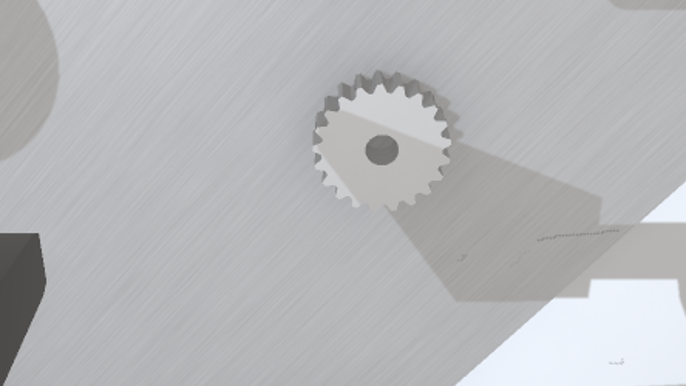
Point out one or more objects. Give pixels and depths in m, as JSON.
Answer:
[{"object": "gear", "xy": [387, 164], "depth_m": 0.208}]

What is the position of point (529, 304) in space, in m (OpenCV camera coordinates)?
(0.049, 0.029, 0.237)

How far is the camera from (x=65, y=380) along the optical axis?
246 millimetres

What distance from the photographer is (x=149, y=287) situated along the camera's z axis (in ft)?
0.766

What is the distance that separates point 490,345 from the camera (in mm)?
243

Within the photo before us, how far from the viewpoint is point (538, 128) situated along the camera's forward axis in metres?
0.215

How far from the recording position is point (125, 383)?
247 mm

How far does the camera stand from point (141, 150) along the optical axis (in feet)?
0.710

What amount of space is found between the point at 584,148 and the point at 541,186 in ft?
0.046

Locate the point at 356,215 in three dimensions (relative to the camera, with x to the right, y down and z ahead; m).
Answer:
(0.003, 0.006, 0.225)

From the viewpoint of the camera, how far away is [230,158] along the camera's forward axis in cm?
21.8

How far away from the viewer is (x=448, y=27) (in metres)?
0.204

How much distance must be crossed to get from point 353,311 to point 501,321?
0.130ft

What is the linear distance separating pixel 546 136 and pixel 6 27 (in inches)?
5.03
